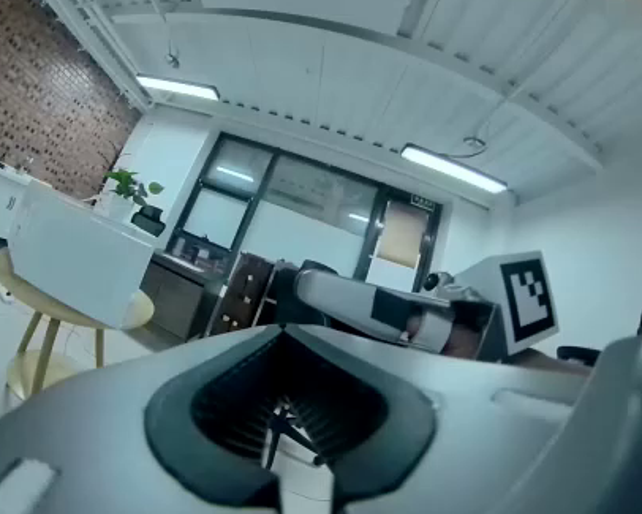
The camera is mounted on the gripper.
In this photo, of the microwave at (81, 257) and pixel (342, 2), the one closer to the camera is the microwave at (81, 257).
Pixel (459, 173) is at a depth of 7 feet.
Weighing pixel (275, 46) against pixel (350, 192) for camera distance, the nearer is pixel (275, 46).
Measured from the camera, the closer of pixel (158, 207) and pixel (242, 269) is pixel (242, 269).
